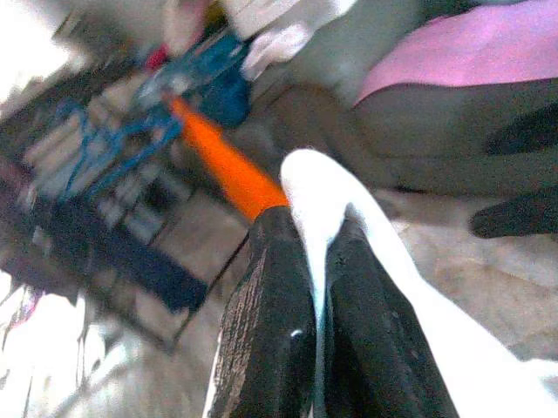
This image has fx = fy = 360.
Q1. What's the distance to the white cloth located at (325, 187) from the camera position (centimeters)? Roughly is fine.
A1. about 8 centimeters

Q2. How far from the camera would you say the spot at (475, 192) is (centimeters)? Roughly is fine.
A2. about 94 centimeters

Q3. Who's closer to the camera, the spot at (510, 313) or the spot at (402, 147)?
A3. the spot at (510, 313)

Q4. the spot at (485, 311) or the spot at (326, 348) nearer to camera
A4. the spot at (326, 348)

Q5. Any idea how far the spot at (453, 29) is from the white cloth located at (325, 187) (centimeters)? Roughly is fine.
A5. about 100 centimeters

